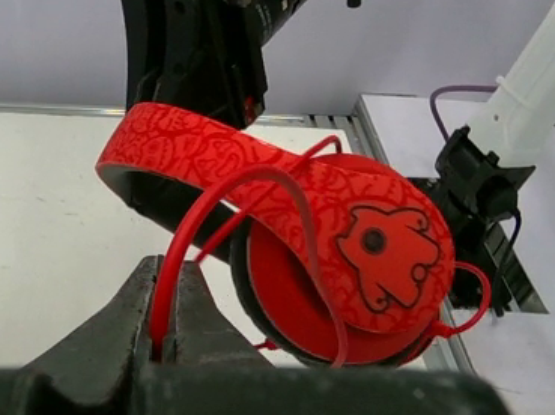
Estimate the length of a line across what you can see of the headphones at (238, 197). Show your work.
Actual size ≈ 15.3 cm
Opposite edges: (121, 124), (435, 320)
Size in the image = √((435 − 121)² + (320 − 124)²) = 370 px
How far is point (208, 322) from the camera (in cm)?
10.0
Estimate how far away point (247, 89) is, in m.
0.345
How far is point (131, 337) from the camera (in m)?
0.093
